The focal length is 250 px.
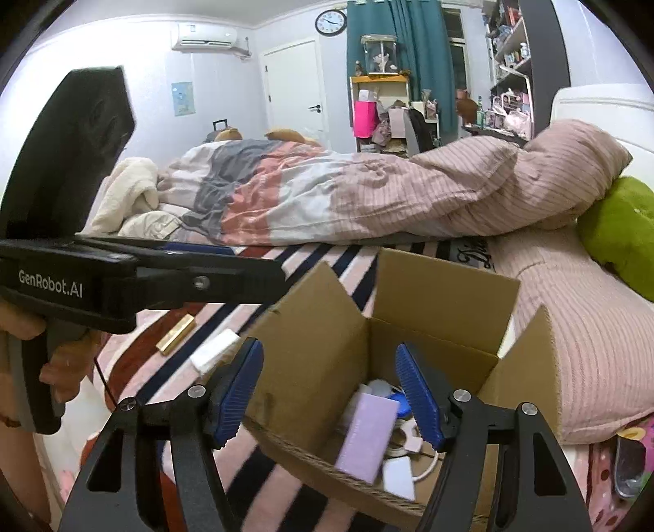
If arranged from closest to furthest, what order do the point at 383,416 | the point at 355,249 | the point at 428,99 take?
the point at 383,416 → the point at 355,249 → the point at 428,99

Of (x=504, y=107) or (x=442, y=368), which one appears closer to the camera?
(x=442, y=368)

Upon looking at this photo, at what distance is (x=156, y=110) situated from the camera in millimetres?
1618

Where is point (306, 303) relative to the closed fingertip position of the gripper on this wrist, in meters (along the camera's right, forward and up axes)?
(-0.016, 0.068, 0.018)

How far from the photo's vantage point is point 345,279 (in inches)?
18.92

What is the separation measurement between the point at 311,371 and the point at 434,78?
9.663 feet

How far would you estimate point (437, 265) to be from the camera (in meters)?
0.197

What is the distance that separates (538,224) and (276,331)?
562 mm

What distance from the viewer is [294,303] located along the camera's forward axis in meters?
0.190

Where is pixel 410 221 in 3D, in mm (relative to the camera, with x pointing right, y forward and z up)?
(168, 471, 114)

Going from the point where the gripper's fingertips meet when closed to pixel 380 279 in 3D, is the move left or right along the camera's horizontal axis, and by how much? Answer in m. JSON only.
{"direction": "right", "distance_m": 0.049}

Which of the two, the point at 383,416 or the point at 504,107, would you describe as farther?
the point at 504,107

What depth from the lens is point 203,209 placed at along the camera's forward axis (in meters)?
0.696

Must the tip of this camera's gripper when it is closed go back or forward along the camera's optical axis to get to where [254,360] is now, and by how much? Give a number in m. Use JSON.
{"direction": "back", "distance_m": 0.029}

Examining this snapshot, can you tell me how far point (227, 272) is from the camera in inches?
3.85

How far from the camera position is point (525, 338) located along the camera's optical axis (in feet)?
0.455

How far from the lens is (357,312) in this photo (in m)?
0.237

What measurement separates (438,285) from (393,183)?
0.374 m

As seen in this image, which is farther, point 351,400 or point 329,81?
point 329,81

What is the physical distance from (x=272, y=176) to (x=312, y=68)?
2924mm

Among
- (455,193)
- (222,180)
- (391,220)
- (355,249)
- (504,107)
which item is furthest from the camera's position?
(504,107)

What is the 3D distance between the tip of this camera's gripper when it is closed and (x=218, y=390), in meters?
0.066

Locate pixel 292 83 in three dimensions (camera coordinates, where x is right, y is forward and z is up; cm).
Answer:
(-43.4, 255.5, 256.4)

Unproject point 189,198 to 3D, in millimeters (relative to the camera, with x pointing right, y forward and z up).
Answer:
(-444, 710, 262)

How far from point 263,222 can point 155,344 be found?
0.378 meters

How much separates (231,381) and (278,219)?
54.3cm

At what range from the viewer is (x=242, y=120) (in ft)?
8.636
